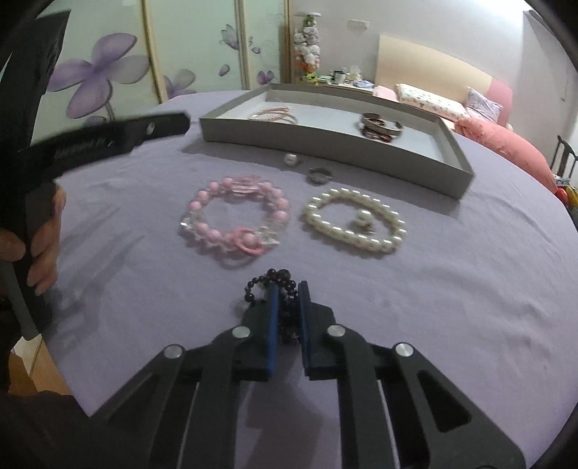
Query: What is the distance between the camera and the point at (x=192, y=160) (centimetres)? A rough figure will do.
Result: ~23 cm
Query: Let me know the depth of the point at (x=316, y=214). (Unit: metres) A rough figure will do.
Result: ~0.16 m
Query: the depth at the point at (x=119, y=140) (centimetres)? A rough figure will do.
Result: ~8 cm
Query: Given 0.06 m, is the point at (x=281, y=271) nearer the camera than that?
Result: no
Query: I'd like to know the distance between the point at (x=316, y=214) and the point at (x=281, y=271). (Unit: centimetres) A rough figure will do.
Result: ~5 cm
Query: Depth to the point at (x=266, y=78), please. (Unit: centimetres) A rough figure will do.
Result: ~151 cm
